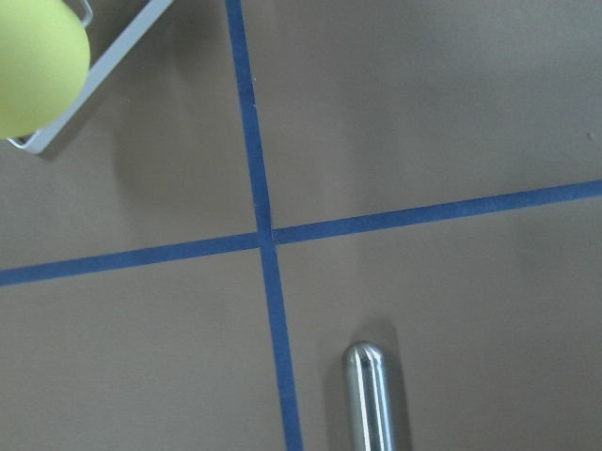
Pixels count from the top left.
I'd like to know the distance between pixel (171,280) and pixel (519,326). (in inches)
8.2 inches.
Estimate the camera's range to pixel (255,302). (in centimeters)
26.3 centimeters.
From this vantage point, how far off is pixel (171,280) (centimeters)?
26.5 centimeters.
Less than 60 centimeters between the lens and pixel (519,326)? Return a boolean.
True
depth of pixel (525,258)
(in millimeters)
262 millimeters.
